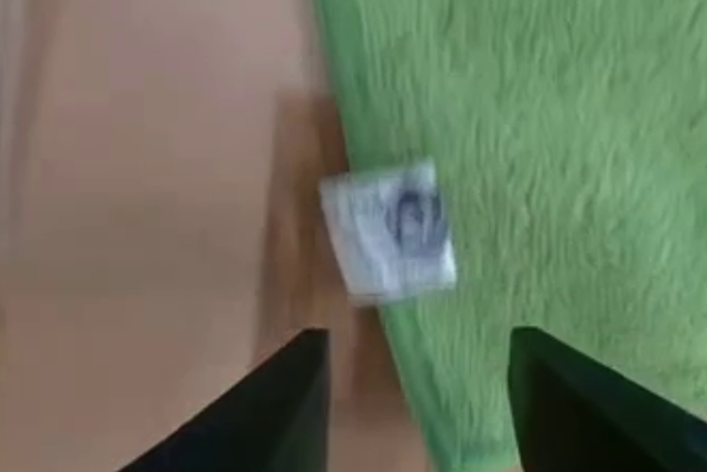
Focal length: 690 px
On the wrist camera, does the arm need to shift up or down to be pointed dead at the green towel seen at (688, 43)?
up
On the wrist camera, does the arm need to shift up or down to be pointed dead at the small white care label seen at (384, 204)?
up
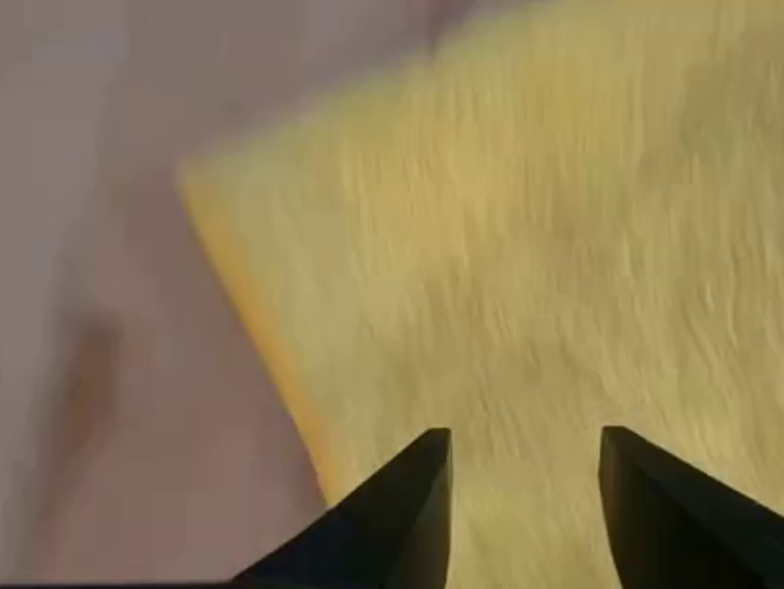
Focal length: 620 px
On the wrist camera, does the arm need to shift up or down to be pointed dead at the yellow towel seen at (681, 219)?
up
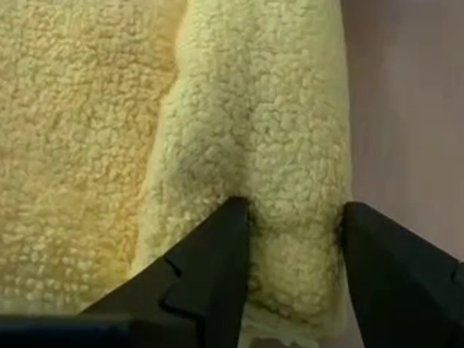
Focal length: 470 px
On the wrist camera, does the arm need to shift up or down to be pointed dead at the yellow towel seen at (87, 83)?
up
